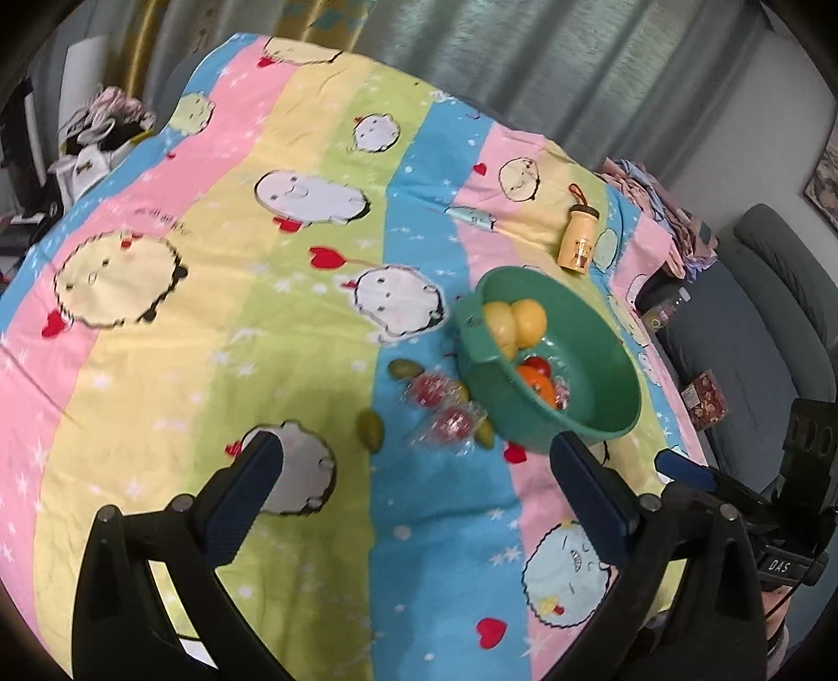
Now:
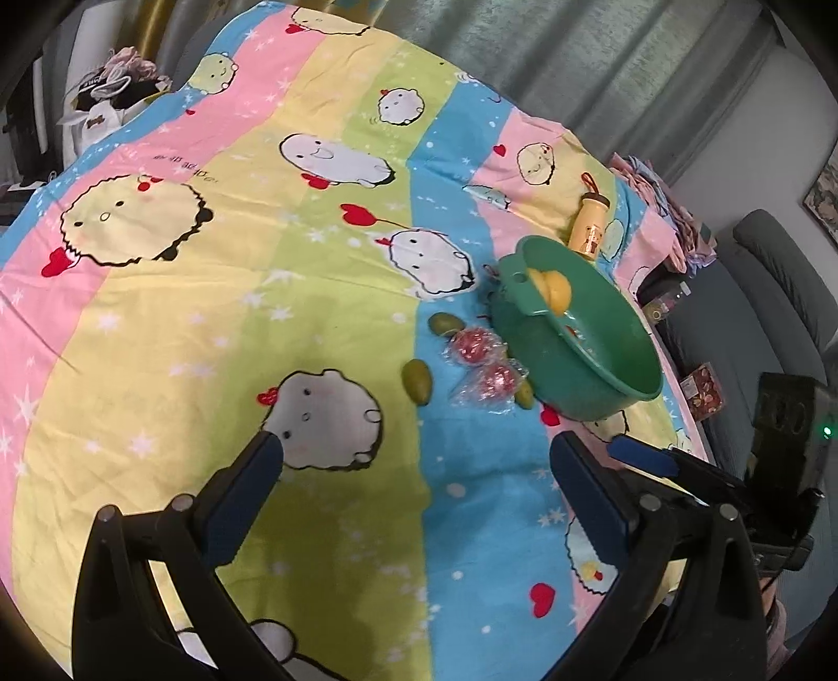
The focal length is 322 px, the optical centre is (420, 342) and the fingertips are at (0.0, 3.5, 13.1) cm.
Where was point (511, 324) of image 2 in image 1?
[469, 367]
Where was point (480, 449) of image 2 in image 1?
[431, 491]
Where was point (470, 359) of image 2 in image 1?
[425, 405]
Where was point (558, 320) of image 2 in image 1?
[516, 362]
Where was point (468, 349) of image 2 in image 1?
[423, 395]
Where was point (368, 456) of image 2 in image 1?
[319, 501]
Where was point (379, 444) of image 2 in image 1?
[331, 490]
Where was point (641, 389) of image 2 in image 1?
[608, 428]
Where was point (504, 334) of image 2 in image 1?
[465, 375]
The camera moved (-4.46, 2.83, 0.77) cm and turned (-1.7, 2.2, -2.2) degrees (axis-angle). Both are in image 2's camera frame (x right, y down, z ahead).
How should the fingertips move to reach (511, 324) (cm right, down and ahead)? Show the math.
Same point in image 1: (469, 367)
Lens distortion: small
Without the rotation = (469, 367) rotated by (1.7, -2.2, 2.2) degrees = (456, 359)
Shift in x = 456 - 511 = -55 px
Pixels from centre = 456 - 420 = 36 px
Depth = (focal length * move right - pixels from centre * move ahead) / shift = (322 * (-4.46) - 36 * 0.77) / (-55) = (-1436.12 - 27.72) / (-55) = -1463.84 / (-55) = 26.6 cm
Right of the camera ≈ 7.8 cm
Down from the camera ≈ -1.5 cm
From the fingertips = (right, down, depth) - fingertips = (7.8, -1.5, 26.6) - (0.0, 3.5, 13.1) = (7.8, -5.0, 13.5) cm
Would closing now pinch that exact spot? no
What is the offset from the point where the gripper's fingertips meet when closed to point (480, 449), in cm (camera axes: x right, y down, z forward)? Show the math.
Same point in image 1: (431, 491)
Lens distortion: small
Without the rotation = (431, 491) rotated by (1.7, -2.2, 2.2) degrees = (413, 480)
Shift in x = 413 - 480 = -67 px
Pixels from centre = 413 - 420 = -7 px
Depth = (focal length * move right - pixels from centre * move ahead) / shift = (322 * (-4.46) - (-7) * 0.77) / (-67) = (-1436.12 - (-5.39)) / (-67) = -1430.73 / (-67) = 21.4 cm
Right of the camera ≈ 4.2 cm
Down from the camera ≈ 7.5 cm
From the fingertips = (right, down, depth) - fingertips = (4.2, 7.5, 21.4) - (0.0, 3.5, 13.1) = (4.2, 4.0, 8.3) cm
Would closing now pinch that exact spot? no
